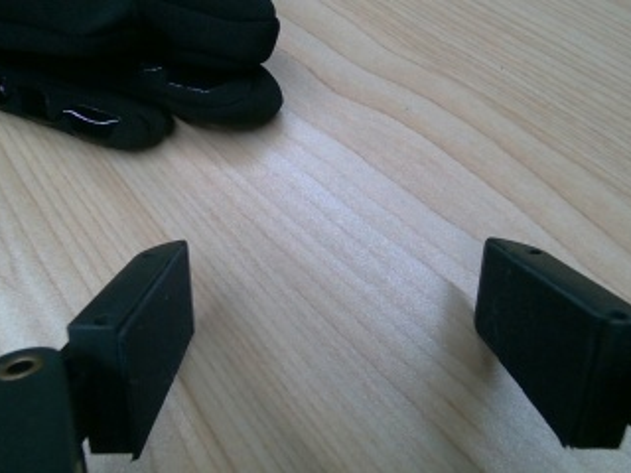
**Point to the black glove, then give the depth in cm. Not visible? Then just say "none".**
x=107, y=60, 13 cm

**Point x=48, y=60 is how far from the camera (cm)? Roughly is fine.**
13

**does point x=144, y=91 exceed 20 cm in distance from the camera**
no

